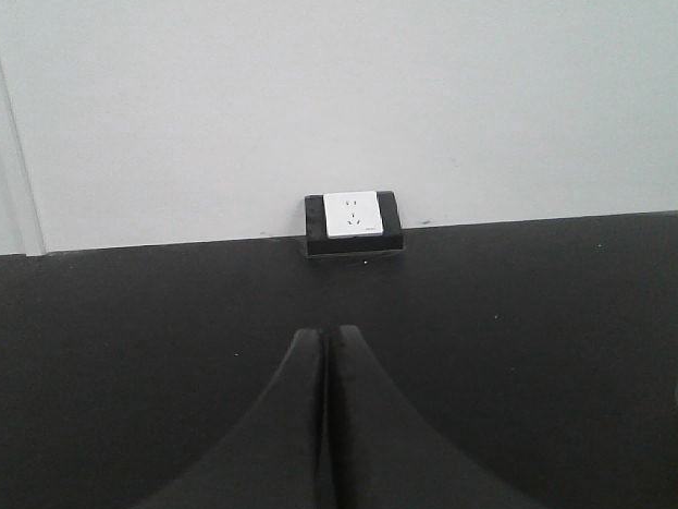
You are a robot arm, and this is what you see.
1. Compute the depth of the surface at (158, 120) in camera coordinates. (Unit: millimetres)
793
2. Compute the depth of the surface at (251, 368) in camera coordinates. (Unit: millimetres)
547
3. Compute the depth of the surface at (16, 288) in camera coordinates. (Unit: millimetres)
734
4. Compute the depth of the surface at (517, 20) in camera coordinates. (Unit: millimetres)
781
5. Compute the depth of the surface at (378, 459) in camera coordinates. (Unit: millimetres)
70
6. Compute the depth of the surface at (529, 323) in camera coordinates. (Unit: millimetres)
611
